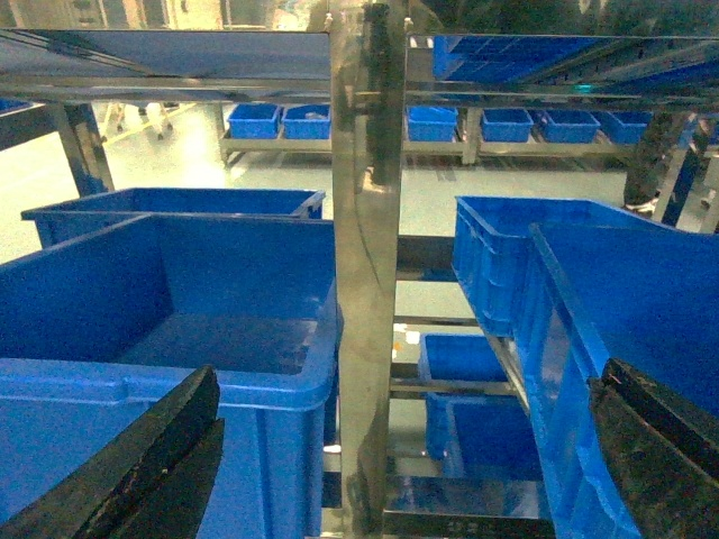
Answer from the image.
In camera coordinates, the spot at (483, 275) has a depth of 0.75 m.
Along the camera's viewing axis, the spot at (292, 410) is 0.27 m out.
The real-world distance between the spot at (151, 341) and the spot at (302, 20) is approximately 0.60 m.
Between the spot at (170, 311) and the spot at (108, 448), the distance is 0.75 m.
